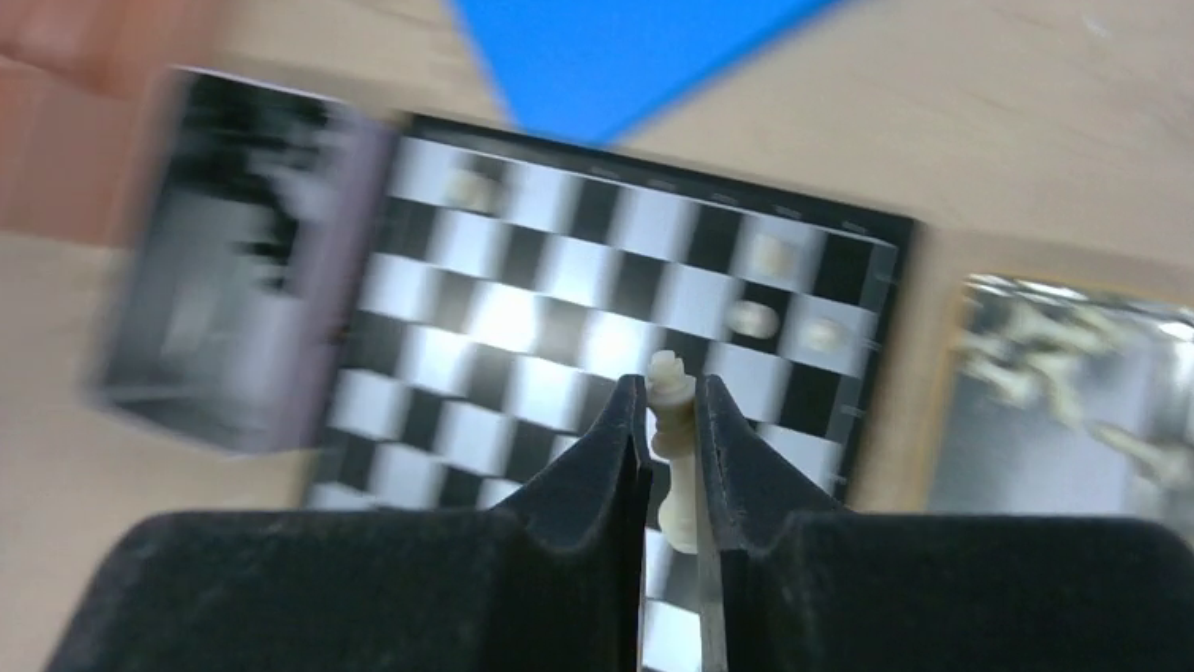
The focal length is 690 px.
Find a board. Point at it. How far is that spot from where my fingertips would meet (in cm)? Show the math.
Where the fingertips would meet: pixel (671, 389), depth ≈ 15.0 cm
Board: pixel (524, 300), depth ≈ 35.1 cm
Ahead = object depth - fingertip depth = 35.1 - 15.0 = 20.1 cm
Right of the fingertips ≈ -7.7 cm
Down from the fingertips ≈ -2.5 cm
Distance = sqrt(ahead^2 + right^2 + down^2) = sqrt(20.1^2 + (-7.7)^2 + (-2.5)^2) = 21.7 cm
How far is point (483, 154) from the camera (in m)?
0.36
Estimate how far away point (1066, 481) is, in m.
0.31
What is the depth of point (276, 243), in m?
0.39
